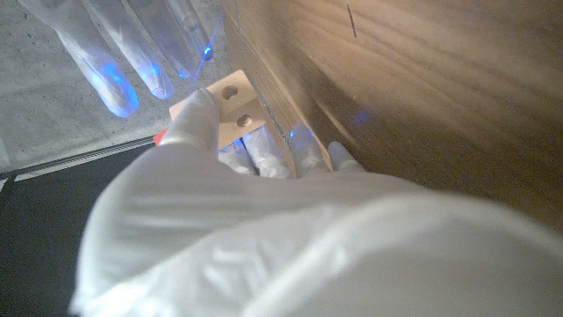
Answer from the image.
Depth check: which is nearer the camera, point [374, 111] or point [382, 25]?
point [382, 25]
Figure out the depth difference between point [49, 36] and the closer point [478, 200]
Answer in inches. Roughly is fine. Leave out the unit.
16
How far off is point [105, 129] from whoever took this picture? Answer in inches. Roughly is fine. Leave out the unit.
28
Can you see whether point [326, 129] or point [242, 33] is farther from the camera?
point [242, 33]
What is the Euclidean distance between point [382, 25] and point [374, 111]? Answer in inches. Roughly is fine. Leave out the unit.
2
